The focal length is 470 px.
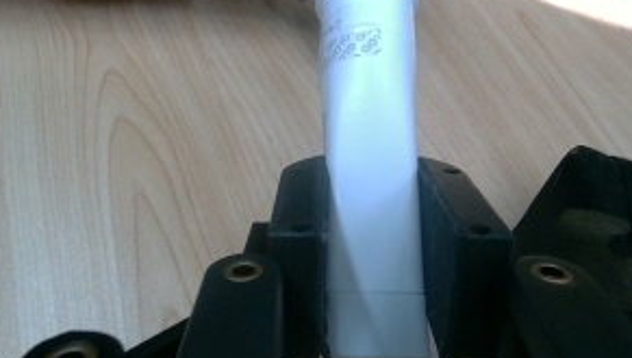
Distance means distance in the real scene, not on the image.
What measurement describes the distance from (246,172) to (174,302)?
0.059 metres

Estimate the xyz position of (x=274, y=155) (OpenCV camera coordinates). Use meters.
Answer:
(-0.017, -0.010, 0.201)

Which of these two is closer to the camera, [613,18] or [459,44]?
[459,44]

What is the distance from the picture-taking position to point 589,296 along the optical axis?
0.065 meters

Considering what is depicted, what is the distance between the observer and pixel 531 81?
0.241m

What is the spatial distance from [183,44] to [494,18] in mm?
171

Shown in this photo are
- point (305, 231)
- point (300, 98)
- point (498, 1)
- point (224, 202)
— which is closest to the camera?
point (305, 231)

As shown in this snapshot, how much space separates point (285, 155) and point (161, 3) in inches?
4.44

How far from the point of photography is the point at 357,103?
0.107 metres

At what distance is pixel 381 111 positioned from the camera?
10.6 cm

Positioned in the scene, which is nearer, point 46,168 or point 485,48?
point 46,168

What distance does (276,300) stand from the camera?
67 mm

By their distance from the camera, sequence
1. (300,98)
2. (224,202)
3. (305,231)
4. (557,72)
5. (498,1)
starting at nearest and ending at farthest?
1. (305,231)
2. (224,202)
3. (300,98)
4. (557,72)
5. (498,1)

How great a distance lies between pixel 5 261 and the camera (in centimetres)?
16.7

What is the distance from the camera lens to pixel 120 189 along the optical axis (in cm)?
18.6

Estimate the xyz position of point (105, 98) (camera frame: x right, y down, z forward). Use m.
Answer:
(-0.092, -0.035, 0.208)

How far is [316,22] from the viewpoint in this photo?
9.76 inches

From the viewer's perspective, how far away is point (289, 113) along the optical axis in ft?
0.702

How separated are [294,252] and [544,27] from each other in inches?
9.93

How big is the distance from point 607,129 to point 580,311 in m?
0.203

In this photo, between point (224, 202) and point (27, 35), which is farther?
point (27, 35)

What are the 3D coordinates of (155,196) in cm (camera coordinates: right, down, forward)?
(-6.3, 0.7, 18.6)

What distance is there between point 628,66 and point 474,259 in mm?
246
